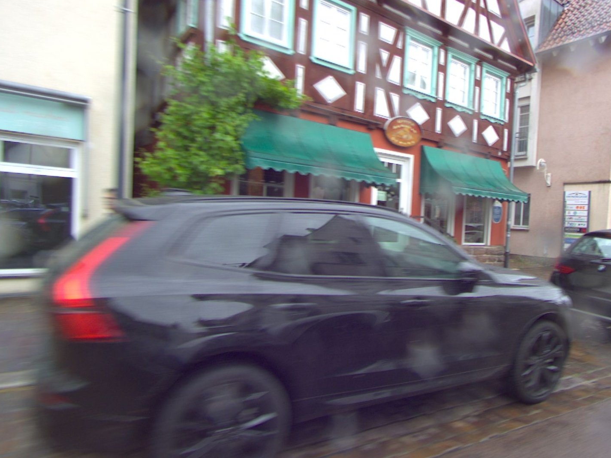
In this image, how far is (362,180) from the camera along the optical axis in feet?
30.4

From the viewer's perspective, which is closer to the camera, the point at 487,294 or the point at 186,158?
the point at 487,294

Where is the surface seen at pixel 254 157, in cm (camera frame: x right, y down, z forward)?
(-79, -108, 669)

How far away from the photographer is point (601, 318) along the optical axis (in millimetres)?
5192

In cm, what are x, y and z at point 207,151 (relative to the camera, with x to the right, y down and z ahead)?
(-156, -119, 696)

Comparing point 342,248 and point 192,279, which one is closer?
point 192,279

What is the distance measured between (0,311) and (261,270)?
5626 mm

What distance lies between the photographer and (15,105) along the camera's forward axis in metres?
6.58

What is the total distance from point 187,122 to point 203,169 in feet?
2.80

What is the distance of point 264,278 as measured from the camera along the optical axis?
8.37 ft

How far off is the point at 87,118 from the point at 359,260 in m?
6.01

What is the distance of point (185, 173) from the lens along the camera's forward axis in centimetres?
699

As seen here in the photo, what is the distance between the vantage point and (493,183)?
417 inches

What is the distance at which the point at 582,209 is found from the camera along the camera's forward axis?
1306 centimetres

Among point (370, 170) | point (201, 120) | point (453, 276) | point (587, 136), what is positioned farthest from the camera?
point (587, 136)

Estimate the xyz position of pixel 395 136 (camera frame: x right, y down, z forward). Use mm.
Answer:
(2086, -2041, 9590)

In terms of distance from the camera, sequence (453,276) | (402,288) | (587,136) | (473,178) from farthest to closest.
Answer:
(587,136) → (473,178) → (453,276) → (402,288)

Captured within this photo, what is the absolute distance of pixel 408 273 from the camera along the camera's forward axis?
3.01m

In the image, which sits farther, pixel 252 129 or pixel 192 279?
pixel 252 129

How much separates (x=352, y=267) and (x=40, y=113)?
615cm

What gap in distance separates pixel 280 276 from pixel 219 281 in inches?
13.8

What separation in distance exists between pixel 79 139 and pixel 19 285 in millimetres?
2305

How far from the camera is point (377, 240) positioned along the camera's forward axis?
2946 mm
